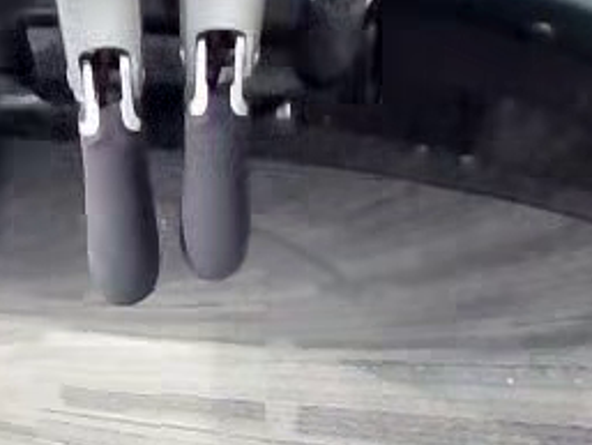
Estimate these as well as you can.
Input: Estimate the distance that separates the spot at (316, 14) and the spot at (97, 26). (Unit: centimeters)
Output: Roughly 4.8 centimeters.
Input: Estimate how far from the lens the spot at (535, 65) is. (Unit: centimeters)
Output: Roughly 23.3 centimeters.
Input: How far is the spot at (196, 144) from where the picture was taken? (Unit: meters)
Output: Roughly 0.142 meters.
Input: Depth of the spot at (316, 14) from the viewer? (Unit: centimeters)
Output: Roughly 15.1 centimeters.
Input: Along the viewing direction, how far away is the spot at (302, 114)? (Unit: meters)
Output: Roughly 0.184 meters.
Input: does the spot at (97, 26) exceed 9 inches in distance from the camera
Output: No.
